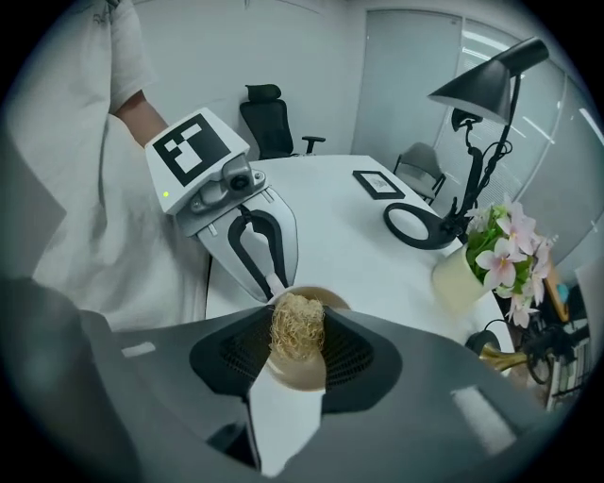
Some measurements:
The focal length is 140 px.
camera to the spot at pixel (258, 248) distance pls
Around 25.4 cm.
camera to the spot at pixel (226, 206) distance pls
Around 12.9 cm.
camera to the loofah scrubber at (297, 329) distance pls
Around 9.1 cm.
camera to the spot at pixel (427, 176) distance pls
Around 121.1 cm.
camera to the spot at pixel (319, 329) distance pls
Around 9.1 cm.
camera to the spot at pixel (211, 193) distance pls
Around 11.3 cm.
